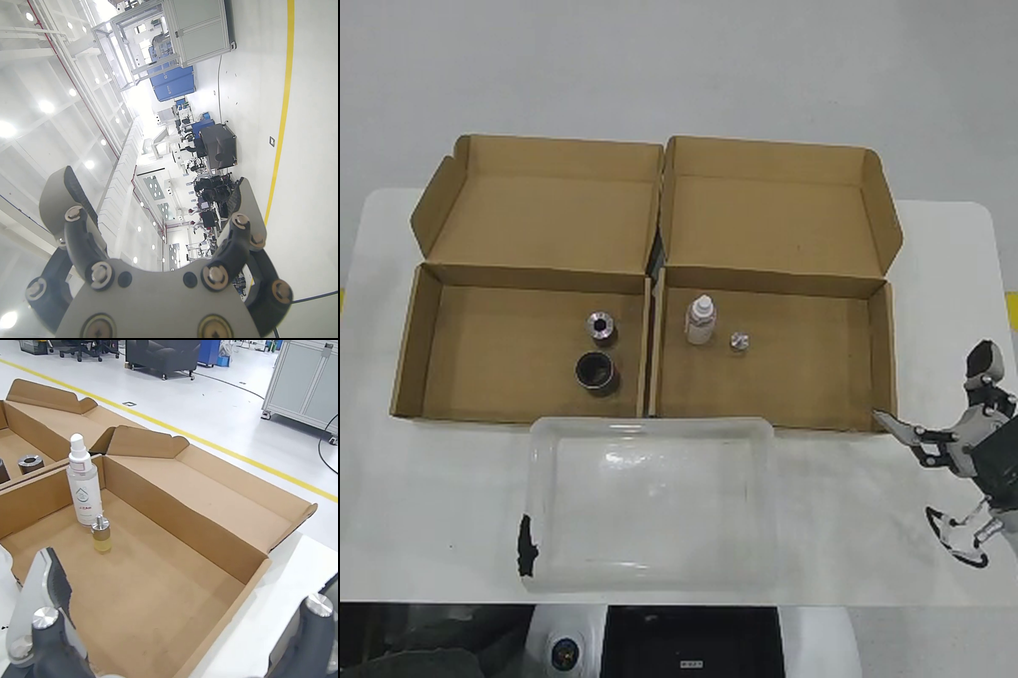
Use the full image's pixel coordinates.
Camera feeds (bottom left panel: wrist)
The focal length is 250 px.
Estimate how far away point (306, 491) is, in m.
1.799
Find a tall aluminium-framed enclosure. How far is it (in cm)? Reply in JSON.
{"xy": [311, 388], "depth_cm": 251.4}
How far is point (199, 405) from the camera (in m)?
2.873
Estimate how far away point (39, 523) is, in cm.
37.9
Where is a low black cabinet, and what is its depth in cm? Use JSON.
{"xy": [163, 346], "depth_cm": 311.3}
